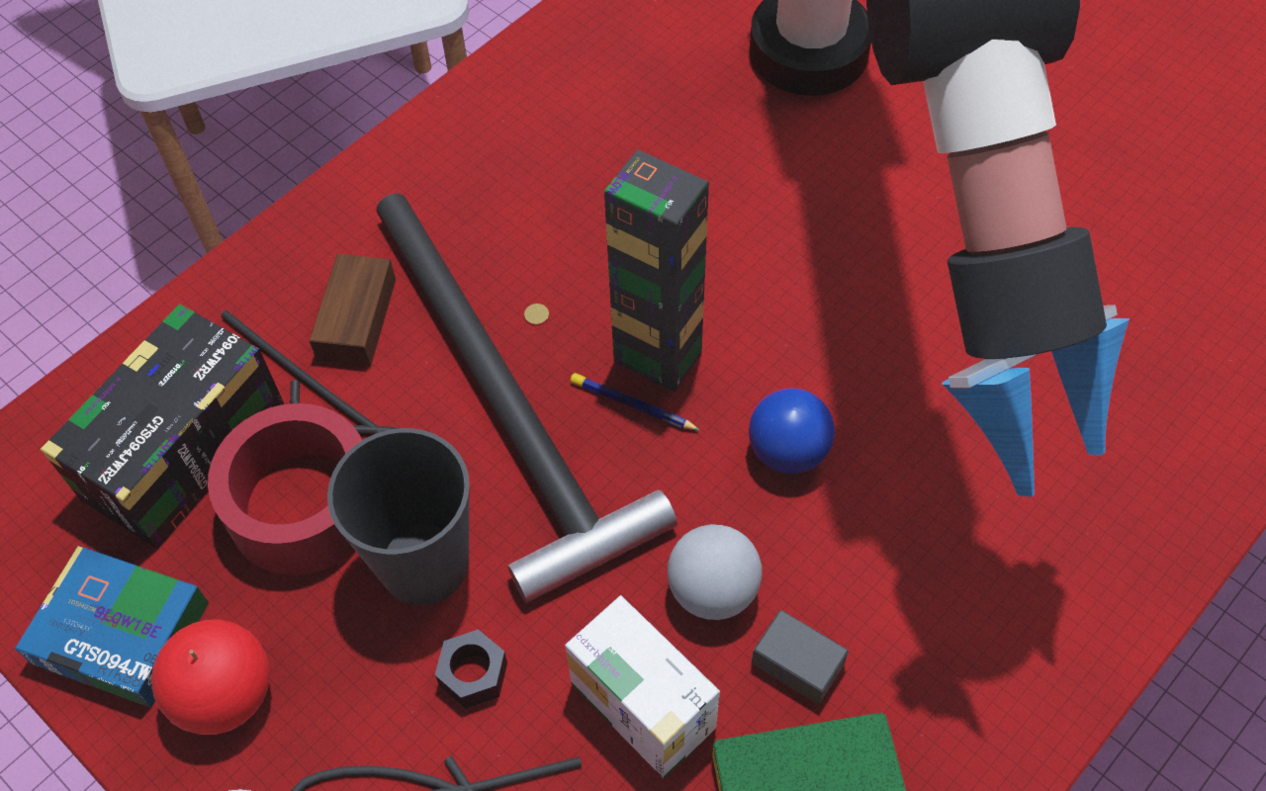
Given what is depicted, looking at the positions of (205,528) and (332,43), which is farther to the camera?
(332,43)

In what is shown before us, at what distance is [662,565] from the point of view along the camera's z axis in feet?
2.954

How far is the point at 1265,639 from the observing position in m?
1.752

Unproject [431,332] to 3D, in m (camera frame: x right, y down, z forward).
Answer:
(-0.145, -0.045, 0.999)

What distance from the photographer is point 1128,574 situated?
891 millimetres

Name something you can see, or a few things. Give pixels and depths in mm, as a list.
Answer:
- cup (406, 510): 898 mm
- block (353, 309): 979 mm

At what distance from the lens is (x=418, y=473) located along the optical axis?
869mm

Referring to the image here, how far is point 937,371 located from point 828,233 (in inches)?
5.53

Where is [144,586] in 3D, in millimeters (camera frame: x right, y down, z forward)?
(-307, 120, 869)

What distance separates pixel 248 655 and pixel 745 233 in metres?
0.472

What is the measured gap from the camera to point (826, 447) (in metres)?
0.902

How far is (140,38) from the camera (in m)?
1.703

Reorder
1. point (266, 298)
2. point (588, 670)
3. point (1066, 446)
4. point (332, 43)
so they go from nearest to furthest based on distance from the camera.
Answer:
point (588, 670) → point (1066, 446) → point (266, 298) → point (332, 43)

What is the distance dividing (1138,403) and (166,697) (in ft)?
2.173

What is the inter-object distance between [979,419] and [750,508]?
25.9 cm

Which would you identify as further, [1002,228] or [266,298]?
[266,298]

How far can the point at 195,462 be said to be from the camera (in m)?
0.904

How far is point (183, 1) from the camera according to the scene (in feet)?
5.693
